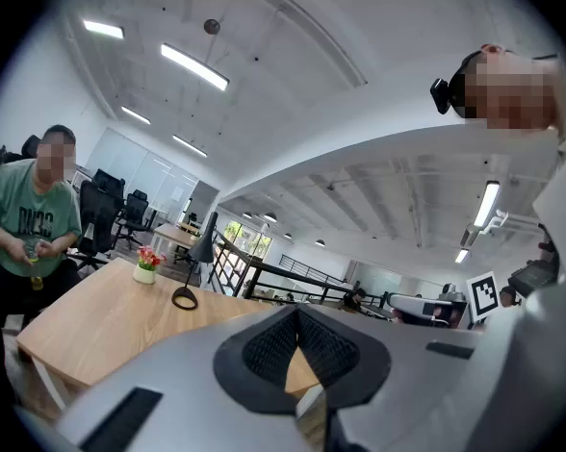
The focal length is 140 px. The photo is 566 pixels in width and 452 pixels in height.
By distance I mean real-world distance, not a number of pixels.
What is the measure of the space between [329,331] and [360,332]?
1.7 centimetres

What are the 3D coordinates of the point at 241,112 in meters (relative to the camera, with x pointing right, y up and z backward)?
(-0.985, 2.608, -2.802)

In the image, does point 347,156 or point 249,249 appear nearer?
point 347,156

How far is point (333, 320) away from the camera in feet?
0.253

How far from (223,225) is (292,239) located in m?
3.084

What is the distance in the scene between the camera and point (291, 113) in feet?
7.911

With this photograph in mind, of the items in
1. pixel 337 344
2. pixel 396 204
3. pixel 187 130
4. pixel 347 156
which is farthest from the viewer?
pixel 187 130

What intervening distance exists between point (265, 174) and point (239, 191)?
1.599 meters

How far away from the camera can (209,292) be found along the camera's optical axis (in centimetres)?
90.0

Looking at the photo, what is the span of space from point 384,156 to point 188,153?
5.661 metres

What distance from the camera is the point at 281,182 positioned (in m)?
2.096

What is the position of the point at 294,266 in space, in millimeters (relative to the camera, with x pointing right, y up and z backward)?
(484, -1826, -6294)

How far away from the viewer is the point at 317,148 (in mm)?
1367

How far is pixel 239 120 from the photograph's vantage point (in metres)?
3.097

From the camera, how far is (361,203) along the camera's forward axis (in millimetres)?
3774

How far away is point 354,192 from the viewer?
11.414ft

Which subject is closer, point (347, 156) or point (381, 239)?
point (347, 156)

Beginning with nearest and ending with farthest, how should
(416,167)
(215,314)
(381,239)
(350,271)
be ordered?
(215,314), (416,167), (381,239), (350,271)

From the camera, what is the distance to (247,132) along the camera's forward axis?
3418 millimetres

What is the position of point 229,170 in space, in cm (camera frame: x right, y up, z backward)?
(-201.7, 208.2, -516.2)

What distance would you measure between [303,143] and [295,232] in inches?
202.33

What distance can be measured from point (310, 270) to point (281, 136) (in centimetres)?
528.5

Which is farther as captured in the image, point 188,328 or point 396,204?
point 396,204
